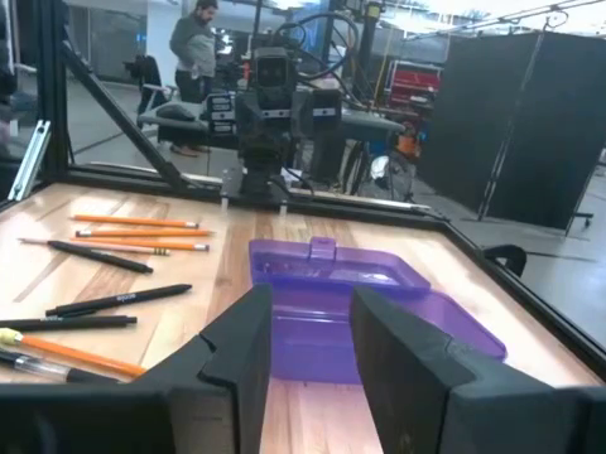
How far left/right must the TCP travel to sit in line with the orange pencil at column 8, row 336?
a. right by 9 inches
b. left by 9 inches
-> b. left by 9 inches
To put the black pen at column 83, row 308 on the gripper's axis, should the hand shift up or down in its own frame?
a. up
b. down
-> b. down
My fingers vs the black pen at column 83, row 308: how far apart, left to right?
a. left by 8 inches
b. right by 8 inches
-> a. left by 8 inches
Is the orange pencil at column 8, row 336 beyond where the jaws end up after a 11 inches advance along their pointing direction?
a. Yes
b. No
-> b. No
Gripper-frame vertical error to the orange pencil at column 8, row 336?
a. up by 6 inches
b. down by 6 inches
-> b. down by 6 inches
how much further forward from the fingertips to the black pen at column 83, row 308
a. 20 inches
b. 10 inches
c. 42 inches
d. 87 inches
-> b. 10 inches
